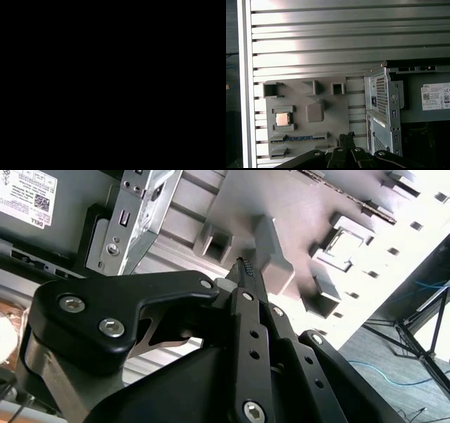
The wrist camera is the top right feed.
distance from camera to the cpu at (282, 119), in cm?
I'd say 36 centimetres.
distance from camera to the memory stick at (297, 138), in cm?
I'd say 36 centimetres.
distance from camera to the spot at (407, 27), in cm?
I'd say 39 centimetres.
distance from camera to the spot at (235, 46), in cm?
I'd say 125 centimetres.
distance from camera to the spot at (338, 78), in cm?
I'd say 38 centimetres.
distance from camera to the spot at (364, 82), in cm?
I'd say 38 centimetres.
